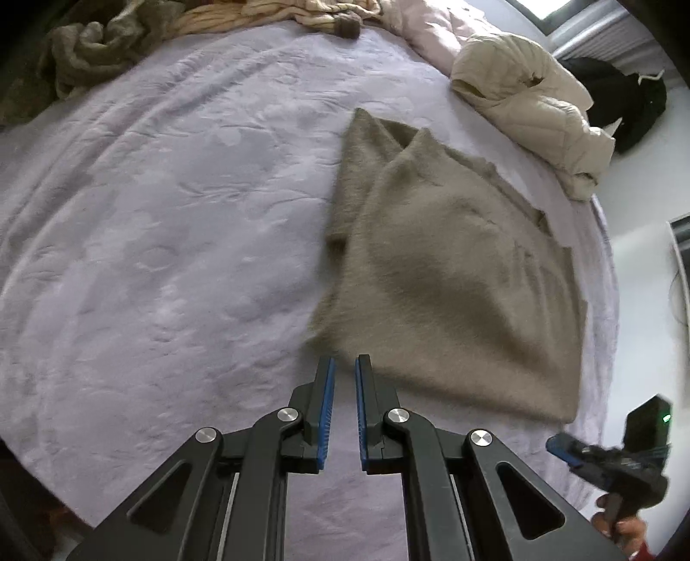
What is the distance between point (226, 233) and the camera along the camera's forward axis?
164 millimetres

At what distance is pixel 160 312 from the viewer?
0.447ft

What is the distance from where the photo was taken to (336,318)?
0.554ft

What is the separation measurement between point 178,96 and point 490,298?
358 mm

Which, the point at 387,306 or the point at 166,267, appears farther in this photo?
the point at 387,306

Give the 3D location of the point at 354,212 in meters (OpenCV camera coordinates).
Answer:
(0.006, -0.059, 0.194)

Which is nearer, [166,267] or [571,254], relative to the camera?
[166,267]

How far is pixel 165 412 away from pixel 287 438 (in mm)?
112

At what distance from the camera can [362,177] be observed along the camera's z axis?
0.671 ft

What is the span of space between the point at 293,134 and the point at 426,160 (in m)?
0.137

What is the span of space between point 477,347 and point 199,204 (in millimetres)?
254

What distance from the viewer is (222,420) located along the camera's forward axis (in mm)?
135

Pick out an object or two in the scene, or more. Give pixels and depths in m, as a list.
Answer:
- folded sweater [457,275]: 0.211 m
- cream jacket [531,103]: 0.292 m
- bed [164,241]: 0.146 m

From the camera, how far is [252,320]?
0.158m

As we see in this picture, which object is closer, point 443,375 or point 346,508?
point 346,508

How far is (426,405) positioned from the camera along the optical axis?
18.3 centimetres

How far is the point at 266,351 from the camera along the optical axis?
157 mm

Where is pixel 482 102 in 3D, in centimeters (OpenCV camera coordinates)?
(23.6, -32.6, 32.8)
